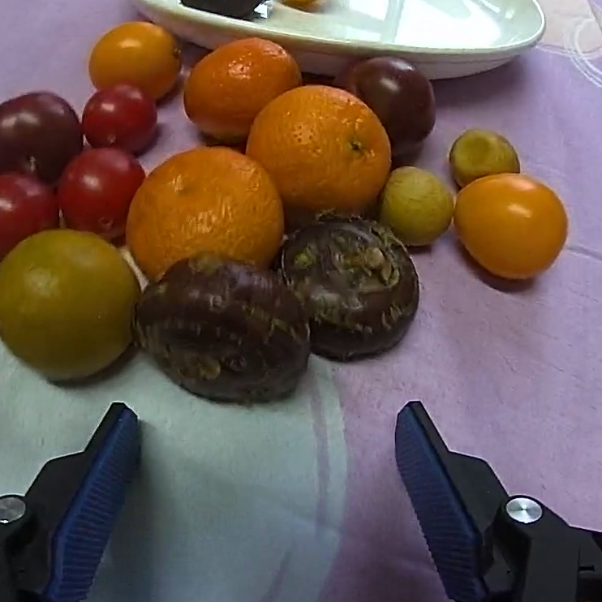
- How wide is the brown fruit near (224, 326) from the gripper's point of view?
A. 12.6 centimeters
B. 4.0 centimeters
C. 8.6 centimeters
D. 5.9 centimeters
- B
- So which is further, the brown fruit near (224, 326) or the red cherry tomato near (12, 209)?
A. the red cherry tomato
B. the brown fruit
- A
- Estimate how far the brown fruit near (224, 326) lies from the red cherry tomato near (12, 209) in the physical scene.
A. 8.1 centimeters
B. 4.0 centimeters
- A
